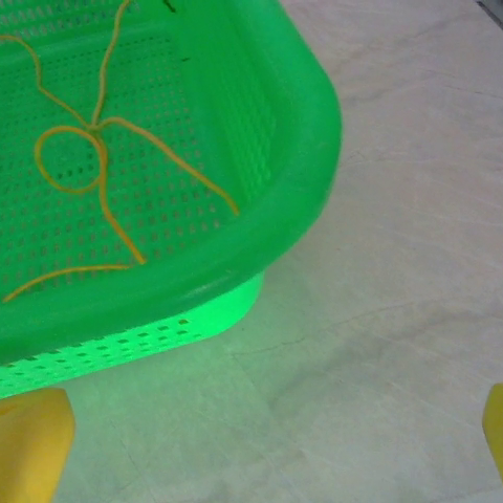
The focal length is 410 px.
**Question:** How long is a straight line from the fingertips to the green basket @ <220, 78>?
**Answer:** About 19.4cm.

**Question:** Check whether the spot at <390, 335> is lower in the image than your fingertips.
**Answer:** No.

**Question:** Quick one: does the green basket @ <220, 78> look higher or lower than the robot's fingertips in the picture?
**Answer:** Higher.

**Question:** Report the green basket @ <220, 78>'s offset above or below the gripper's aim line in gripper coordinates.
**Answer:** 5.9cm up.

